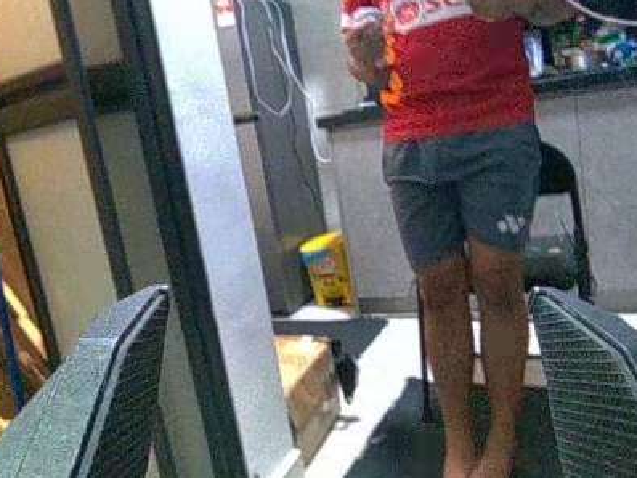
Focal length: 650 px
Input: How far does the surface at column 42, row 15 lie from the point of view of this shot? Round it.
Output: Approximately 102 centimetres.
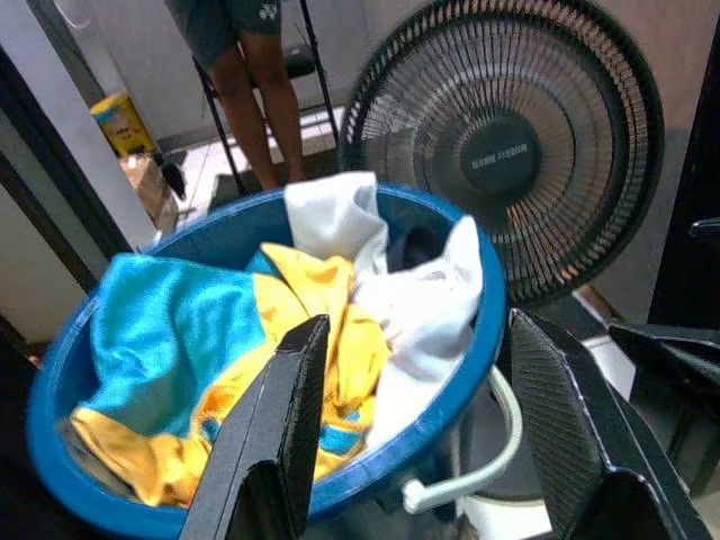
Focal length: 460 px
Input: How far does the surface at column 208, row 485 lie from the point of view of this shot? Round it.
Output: Approximately 7 centimetres.
